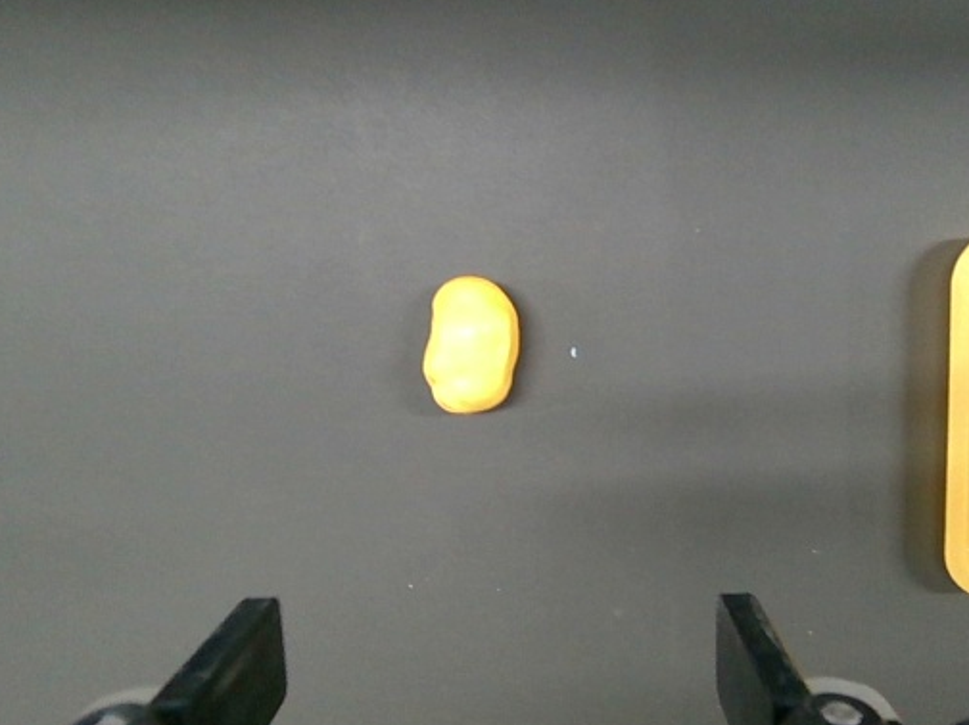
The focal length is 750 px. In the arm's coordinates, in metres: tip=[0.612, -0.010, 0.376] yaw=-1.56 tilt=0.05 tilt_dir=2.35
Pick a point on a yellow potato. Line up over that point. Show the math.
Yellow potato: pixel (472, 344)
Where the gripper would land: (553, 384)
Gap right in the picture: about -0.051 m
Gap up in the picture: about 0.035 m
Picture right, in the arm's axes = (cos(yaw), sin(yaw)) = (cos(-1.56), sin(-1.56)) = (0.011, -1.000)
Picture up, in the arm's axes = (-sin(yaw), cos(yaw)) = (1.000, 0.011)
Move = gap right * picture right + gap up * picture up = -0.051 * (0.011, -1.000) + 0.035 * (1.000, 0.011) = (0.034, 0.051) m
Goal = tip + move = (0.612, -0.010) + (0.034, 0.051) = (0.646, 0.041) m
Length of the move = sqrt(0.034^2 + 0.051^2) = 0.061 m
Lined up before the move (within 0.02 m)? 0.061 >= 0.02, so no
